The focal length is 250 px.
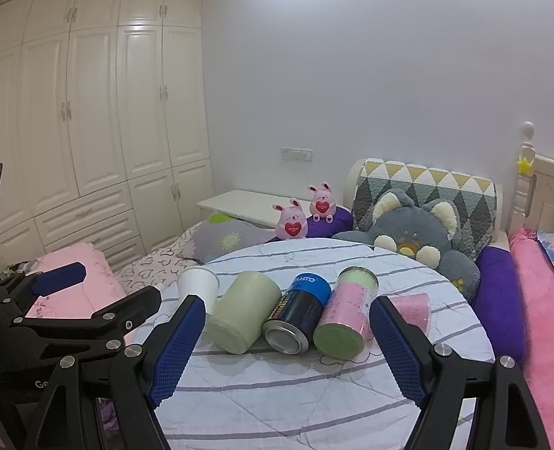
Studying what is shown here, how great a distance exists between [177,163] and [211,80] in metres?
0.758

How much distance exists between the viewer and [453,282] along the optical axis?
0.681 meters

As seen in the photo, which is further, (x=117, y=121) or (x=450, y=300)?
(x=117, y=121)

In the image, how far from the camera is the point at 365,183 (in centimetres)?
111.5

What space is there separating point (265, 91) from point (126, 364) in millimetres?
1730

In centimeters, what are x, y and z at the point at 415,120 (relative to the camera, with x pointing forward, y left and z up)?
(99.5, -64.2, 49.7)

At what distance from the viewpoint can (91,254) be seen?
101.8 centimetres

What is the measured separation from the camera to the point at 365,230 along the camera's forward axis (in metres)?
1.053

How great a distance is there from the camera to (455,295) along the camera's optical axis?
357mm

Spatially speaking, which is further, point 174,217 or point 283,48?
point 174,217

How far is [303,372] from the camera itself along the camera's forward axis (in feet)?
0.901

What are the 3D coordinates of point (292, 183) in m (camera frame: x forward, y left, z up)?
(1.642, -0.098, 0.269)

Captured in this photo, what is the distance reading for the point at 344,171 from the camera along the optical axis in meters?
1.358

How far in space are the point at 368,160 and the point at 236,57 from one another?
1255mm

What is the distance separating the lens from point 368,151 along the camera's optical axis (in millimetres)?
1220

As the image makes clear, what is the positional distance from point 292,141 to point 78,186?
1505mm

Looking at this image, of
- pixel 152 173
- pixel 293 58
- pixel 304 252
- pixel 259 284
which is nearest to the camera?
pixel 259 284

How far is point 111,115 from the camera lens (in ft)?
4.649

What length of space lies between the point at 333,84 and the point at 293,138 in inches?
16.92

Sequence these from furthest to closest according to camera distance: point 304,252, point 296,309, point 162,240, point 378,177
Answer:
1. point 162,240
2. point 378,177
3. point 304,252
4. point 296,309

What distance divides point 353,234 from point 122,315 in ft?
3.204

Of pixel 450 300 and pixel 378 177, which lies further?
pixel 378 177

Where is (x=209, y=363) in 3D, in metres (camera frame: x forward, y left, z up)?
(0.291, 0.090, -0.182)
